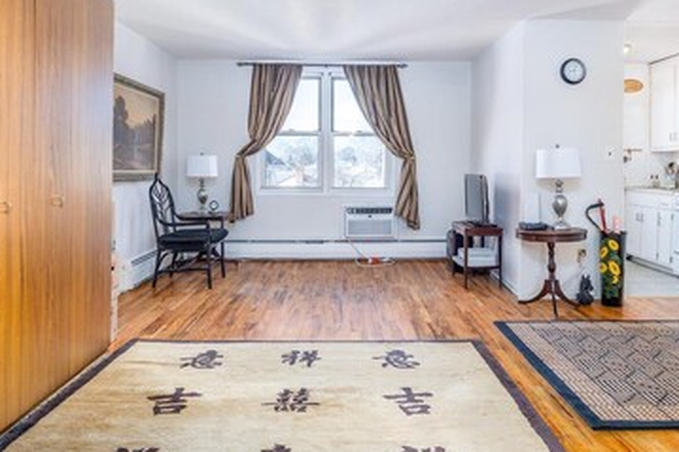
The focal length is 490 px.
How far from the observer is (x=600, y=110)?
427 centimetres

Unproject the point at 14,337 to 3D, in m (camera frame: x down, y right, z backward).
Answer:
(0.48, -1.44, -2.26)

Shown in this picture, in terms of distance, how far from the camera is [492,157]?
528cm

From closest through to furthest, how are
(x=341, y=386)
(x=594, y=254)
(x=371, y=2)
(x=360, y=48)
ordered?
(x=341, y=386)
(x=371, y=2)
(x=594, y=254)
(x=360, y=48)

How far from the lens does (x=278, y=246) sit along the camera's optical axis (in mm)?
6335

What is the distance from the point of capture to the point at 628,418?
235 cm

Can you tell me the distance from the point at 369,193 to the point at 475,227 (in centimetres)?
183

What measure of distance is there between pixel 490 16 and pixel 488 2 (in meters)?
0.38

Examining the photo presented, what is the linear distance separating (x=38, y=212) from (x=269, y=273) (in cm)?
338

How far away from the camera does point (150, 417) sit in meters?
2.40

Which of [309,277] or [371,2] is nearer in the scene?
[371,2]

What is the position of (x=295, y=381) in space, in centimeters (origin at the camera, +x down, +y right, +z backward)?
(84, -24, -280)

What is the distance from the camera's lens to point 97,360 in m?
3.08

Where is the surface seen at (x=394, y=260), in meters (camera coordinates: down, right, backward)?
(0.40, 0.71, -6.24)

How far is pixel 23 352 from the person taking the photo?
7.68ft

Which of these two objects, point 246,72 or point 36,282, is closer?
point 36,282

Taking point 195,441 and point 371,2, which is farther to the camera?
point 371,2

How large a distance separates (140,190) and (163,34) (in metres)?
1.64

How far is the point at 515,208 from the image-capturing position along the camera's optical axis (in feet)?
15.0

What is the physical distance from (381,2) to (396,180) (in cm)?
288

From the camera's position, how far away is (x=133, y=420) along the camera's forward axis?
2.37 meters

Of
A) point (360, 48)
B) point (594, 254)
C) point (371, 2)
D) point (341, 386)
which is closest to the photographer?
point (341, 386)

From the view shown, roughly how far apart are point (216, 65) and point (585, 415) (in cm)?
549
